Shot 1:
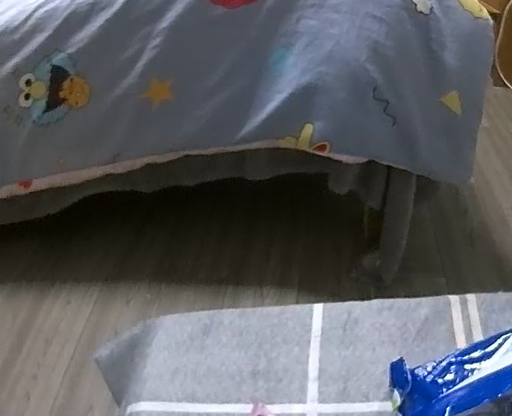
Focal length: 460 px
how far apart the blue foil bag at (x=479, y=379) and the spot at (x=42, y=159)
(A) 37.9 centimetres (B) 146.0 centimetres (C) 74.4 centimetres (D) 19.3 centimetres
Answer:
C
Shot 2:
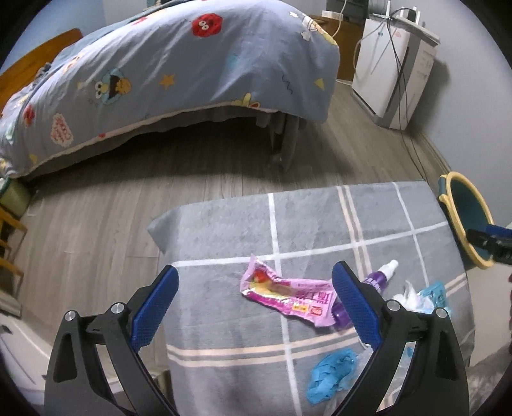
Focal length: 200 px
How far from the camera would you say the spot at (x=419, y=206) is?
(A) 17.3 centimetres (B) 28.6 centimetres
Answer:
B
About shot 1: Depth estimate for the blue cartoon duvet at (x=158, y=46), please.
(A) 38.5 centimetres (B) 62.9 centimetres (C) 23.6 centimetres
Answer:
B
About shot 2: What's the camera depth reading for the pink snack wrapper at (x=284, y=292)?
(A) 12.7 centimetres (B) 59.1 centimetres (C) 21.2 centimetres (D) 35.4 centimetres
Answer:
C
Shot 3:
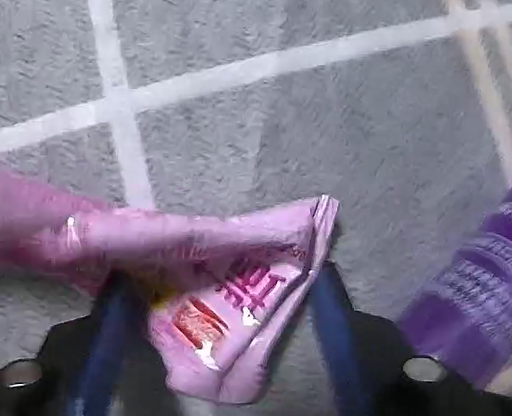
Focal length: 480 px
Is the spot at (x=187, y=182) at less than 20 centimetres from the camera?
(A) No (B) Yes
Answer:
B
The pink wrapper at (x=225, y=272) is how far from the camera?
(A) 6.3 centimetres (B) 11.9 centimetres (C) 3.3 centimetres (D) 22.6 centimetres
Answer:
B
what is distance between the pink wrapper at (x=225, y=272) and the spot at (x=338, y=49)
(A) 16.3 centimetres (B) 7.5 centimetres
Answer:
B
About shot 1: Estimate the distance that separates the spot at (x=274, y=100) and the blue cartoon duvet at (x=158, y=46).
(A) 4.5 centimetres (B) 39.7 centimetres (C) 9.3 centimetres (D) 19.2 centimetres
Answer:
D
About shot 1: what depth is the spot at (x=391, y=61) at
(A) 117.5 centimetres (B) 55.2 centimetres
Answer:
B
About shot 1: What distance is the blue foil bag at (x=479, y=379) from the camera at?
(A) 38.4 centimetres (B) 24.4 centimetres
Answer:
B
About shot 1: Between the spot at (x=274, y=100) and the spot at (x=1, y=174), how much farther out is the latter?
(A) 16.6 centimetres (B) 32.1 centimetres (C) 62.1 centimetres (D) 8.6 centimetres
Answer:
A
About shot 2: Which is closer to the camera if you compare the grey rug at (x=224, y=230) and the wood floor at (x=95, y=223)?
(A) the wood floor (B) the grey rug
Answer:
B
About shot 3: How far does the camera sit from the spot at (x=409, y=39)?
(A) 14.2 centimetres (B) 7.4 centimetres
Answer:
A
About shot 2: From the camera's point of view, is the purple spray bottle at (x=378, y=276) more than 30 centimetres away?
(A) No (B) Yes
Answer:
A
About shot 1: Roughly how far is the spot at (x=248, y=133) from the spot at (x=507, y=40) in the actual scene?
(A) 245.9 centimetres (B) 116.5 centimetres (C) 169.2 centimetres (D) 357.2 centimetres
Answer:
B
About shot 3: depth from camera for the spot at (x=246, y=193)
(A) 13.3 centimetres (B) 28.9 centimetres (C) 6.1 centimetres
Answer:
A
